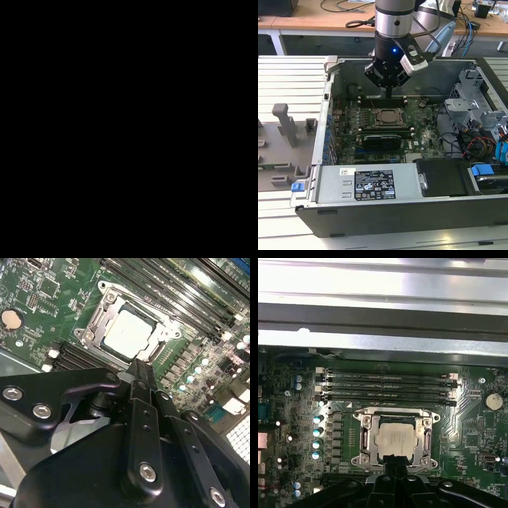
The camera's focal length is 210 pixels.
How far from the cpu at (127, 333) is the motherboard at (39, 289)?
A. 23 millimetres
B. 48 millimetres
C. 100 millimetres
C.
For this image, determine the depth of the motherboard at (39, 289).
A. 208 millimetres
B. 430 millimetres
A.
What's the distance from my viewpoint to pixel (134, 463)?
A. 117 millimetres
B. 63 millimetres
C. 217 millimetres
B.
